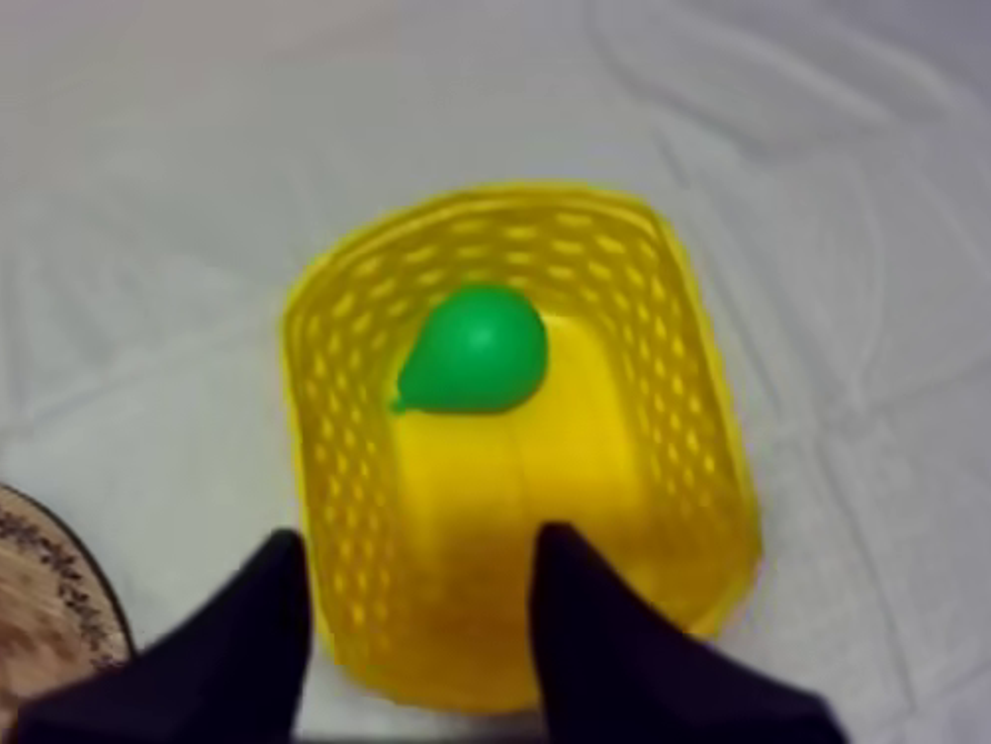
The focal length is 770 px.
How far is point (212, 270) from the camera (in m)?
0.46
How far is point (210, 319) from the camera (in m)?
0.45
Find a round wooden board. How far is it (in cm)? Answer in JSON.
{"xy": [2, 608], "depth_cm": 40.6}
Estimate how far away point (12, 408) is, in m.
0.45
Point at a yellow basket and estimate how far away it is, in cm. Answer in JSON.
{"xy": [612, 458], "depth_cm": 39.3}
